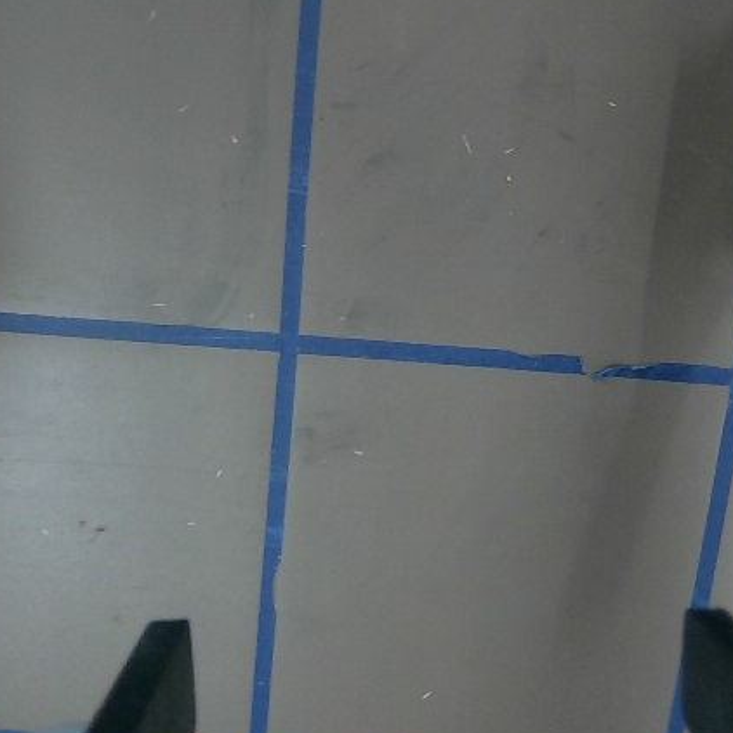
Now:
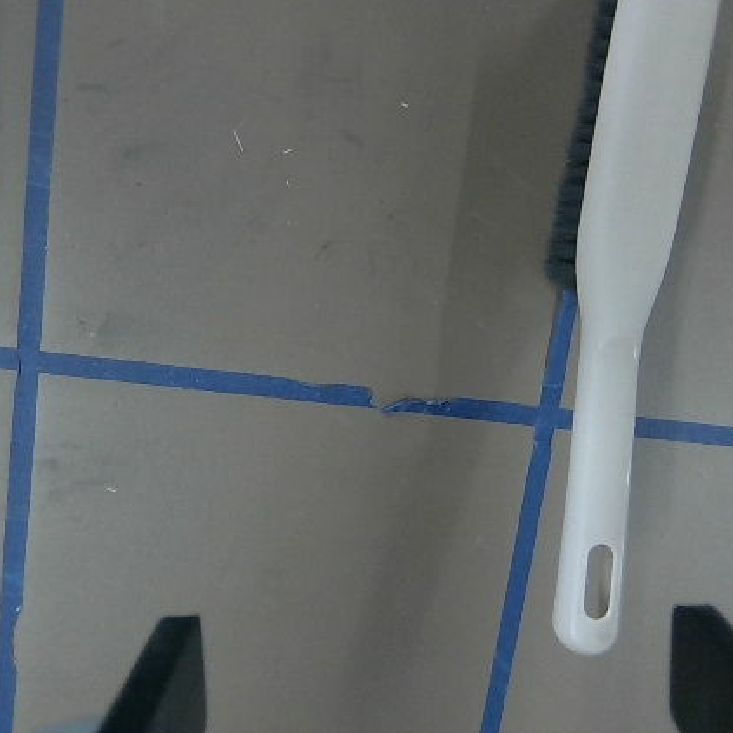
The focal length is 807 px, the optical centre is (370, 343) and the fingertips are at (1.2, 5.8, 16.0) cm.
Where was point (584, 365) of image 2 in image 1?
out of view
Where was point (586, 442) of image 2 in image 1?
out of view
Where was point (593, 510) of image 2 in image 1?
out of view
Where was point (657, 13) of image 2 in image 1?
out of view
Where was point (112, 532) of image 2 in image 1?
[357, 490]
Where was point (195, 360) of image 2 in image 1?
[429, 337]
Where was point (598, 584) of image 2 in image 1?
out of view
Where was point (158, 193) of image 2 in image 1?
[398, 194]
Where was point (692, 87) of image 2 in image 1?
out of view
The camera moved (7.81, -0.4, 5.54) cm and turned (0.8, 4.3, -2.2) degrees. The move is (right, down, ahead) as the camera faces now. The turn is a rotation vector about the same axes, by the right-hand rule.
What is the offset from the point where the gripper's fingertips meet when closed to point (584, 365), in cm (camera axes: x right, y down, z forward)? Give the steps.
Match in image 1: out of view, so can't triangulate
Depth by eye ≈ 31.9 cm
Right of the camera = (x - centre x) · depth / focal length = (584 - 370) · 31.9 / 807 = 8.5 cm
Down from the camera = (y - centre y) · depth / focal length = (365 - 343) · 31.9 / 807 = 0.9 cm
From the fingertips = (right, down, depth) - fingertips = (8.5, 0.9, 31.9) - (1.2, 5.8, 16.0) = (7.3, -4.9, 15.9) cm
Between the fingers? no
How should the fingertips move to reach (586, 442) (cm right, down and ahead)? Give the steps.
Match in image 1: out of view, so can't triangulate
Depth by eye ≈ 31.2 cm
Right of the camera = (x - centre x) · depth / focal length = (586 - 370) · 31.2 / 807 = 8.4 cm
Down from the camera = (y - centre y) · depth / focal length = (442 - 343) · 31.2 / 807 = 3.8 cm
From the fingertips = (right, down, depth) - fingertips = (8.4, 3.8, 31.2) - (1.2, 5.8, 16.0) = (7.2, -2.0, 15.2) cm
Between the fingers? no
